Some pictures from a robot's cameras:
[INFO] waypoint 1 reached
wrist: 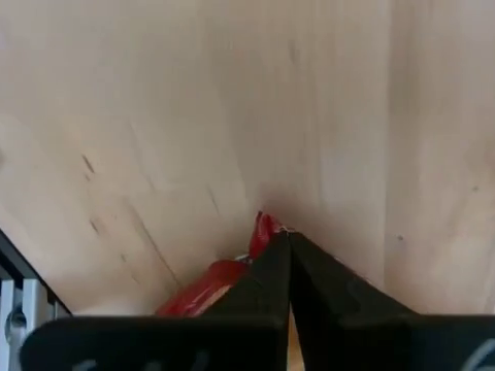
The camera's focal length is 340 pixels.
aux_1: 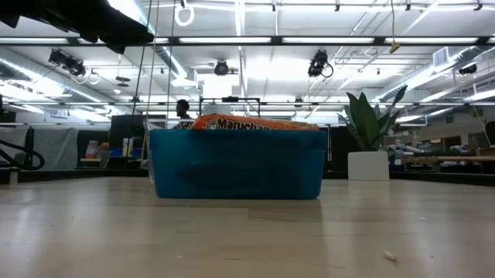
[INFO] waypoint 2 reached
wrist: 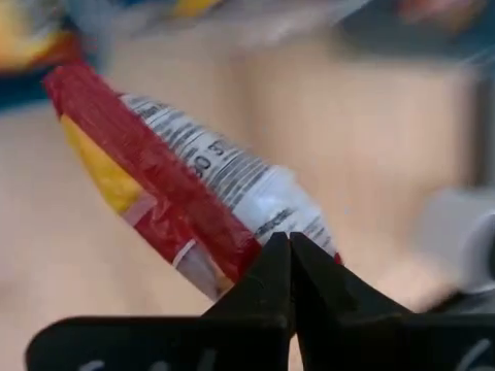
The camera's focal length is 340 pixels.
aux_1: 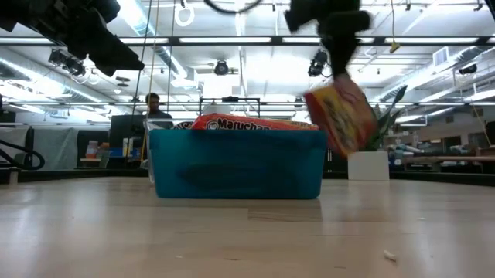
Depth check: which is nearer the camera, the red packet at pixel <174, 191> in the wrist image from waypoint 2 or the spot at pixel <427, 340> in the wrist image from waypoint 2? spot at pixel <427, 340> in the wrist image from waypoint 2
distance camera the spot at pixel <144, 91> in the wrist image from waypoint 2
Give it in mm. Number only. 228
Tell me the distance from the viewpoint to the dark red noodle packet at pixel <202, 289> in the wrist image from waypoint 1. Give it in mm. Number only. 117
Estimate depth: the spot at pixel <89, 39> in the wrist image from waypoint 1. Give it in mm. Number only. 83
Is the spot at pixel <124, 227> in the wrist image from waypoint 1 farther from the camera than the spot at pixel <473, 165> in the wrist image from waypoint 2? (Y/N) N
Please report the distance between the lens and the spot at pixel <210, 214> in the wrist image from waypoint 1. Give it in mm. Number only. 112
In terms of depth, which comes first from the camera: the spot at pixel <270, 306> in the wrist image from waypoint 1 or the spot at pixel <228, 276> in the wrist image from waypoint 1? spot at pixel <270, 306> in the wrist image from waypoint 1
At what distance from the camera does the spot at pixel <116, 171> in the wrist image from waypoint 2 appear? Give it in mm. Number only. 107
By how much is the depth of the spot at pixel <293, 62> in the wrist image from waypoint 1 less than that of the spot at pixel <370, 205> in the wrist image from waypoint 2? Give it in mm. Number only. 249
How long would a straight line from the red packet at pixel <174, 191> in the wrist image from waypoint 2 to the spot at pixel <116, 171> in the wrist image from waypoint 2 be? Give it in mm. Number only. 21
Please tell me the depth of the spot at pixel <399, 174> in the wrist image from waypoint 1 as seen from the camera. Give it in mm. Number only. 96
